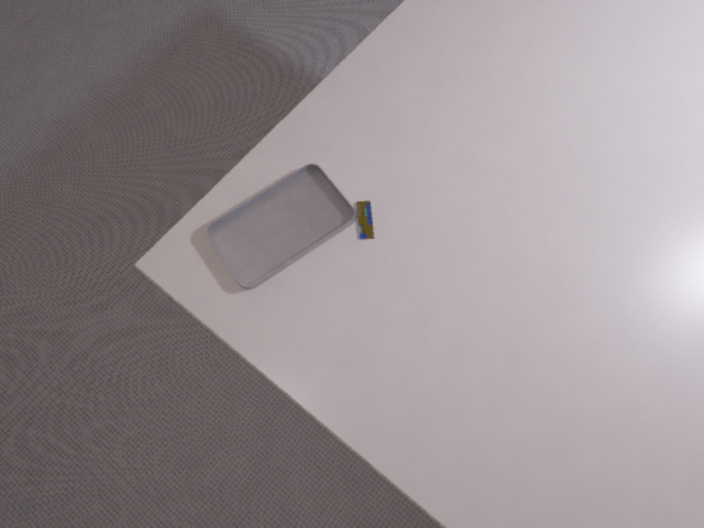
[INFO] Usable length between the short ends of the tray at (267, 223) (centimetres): 22.5
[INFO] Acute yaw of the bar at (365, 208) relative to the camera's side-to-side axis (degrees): 85
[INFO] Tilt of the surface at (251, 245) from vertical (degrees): 90
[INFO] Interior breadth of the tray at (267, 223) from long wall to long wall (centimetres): 13.2
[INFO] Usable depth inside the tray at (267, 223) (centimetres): 1.3
